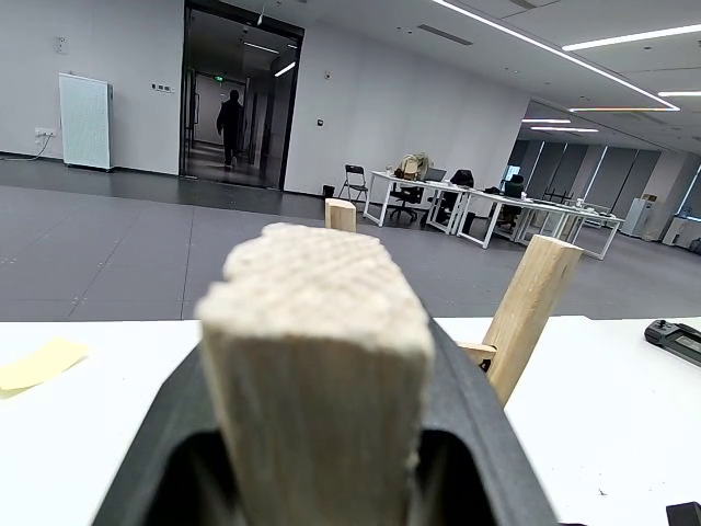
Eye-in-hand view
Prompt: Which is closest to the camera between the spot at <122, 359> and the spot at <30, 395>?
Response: spot at <30, 395>

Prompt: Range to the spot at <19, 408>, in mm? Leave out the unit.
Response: 291

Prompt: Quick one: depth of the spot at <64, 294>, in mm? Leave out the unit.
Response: 1709

